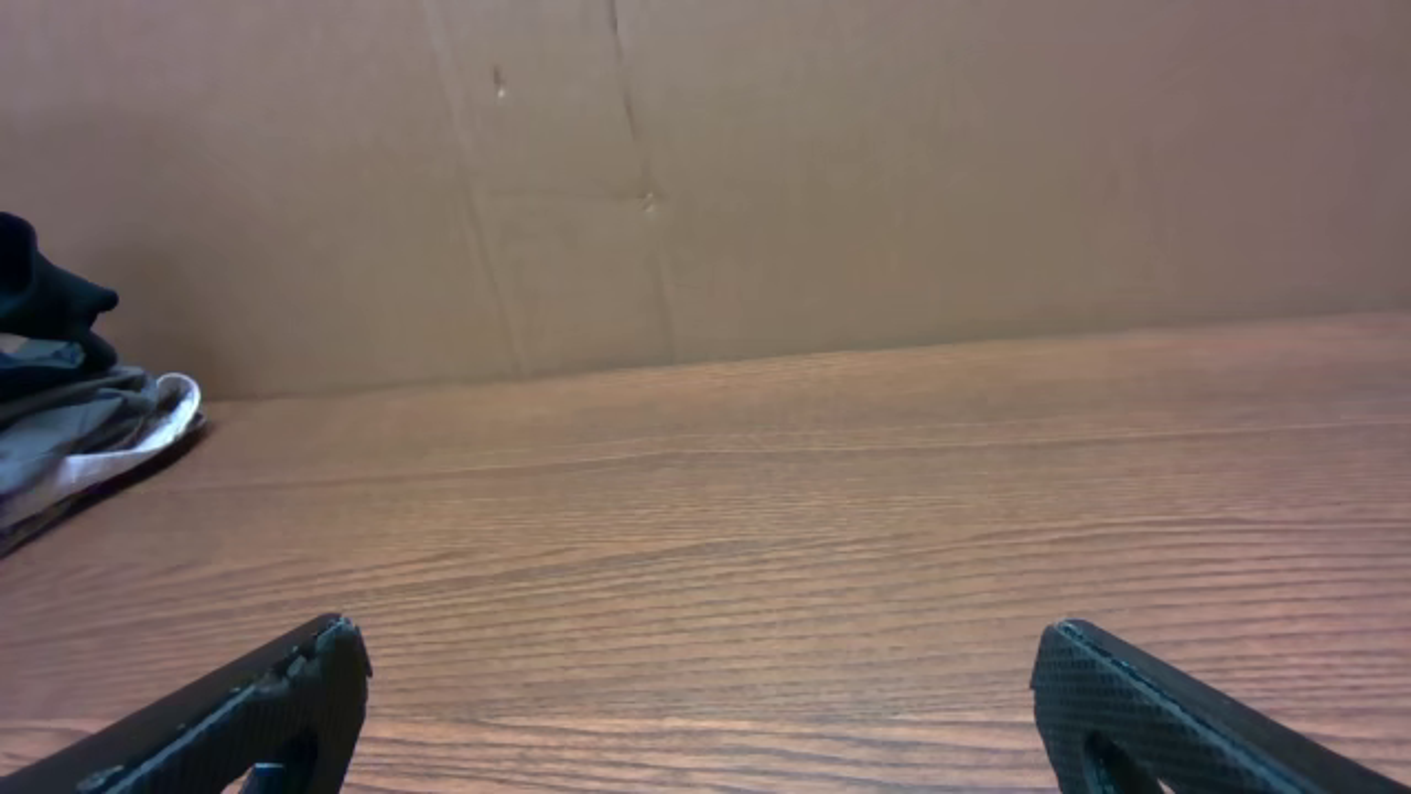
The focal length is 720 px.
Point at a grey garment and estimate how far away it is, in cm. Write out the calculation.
Location: (84, 417)
Endpoints: (56, 390), (82, 451)
Size in the image = sqrt((82 - 56)**2 + (451 - 390)**2) = 66 px
Actual size ~ 5.0 cm
Depth = focal length * actual size / size in the image = 720 * 5.0 / 66 = 54.5 cm
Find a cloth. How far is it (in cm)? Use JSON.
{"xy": [91, 466], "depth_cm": 54.1}
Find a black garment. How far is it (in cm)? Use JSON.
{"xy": [51, 301], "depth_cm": 52.7}
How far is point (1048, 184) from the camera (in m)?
0.571
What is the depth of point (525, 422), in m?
0.584
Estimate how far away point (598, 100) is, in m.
0.566
